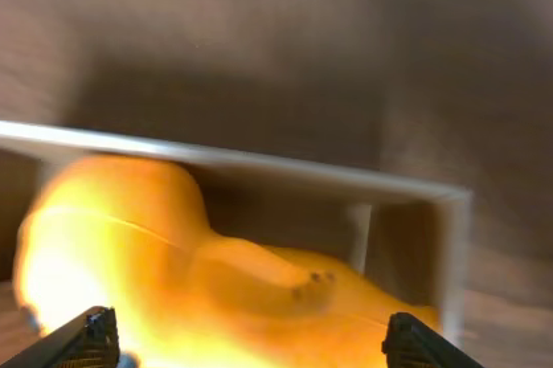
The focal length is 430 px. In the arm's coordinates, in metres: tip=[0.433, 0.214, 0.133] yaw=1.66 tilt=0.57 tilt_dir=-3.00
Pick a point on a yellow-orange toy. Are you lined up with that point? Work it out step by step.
Yellow-orange toy: at (254, 319)
Spot straight below the gripper: (252, 319)
Gap right in the image ≈ 0.000 m
Gap up in the image ≈ 0.000 m
Image right, in the arm's axes = (cos(yaw), sin(yaw)) = (cos(1.66), sin(1.66)) = (-0.089, 0.996)
Image up, in the arm's axes = (-sin(yaw), cos(yaw)) = (-0.996, -0.089)
Move = gap right × image right + gap up × image up = 0.000 × (-0.089, 0.996) + 0.000 × (-0.996, -0.089) = (0.000, 0.000) m
Goal = tip + move = (0.433, 0.214) + (0.000, 0.000) = (0.433, 0.214) m
Distance to move = √(0.000² + 0.000²) = 0.000 m
Lined up (within 0.02 m)? 0.000 < 0.02, so yes
